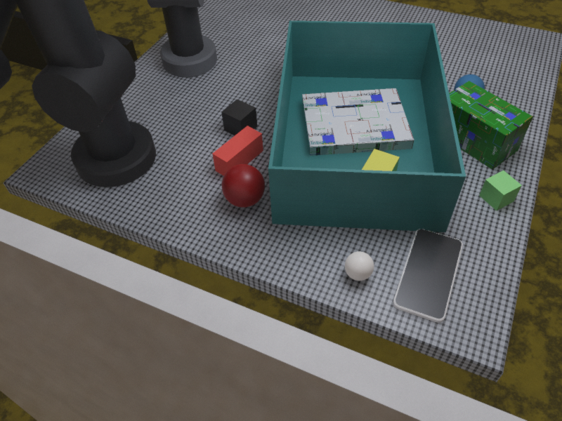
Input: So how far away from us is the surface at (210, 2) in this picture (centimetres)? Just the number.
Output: 121.8
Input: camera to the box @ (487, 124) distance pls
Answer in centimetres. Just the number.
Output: 79.4
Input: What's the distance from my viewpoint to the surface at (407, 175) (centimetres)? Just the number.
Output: 67.0
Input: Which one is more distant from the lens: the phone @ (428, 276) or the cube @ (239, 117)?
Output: cube
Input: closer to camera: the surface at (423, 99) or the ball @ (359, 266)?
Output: ball @ (359, 266)
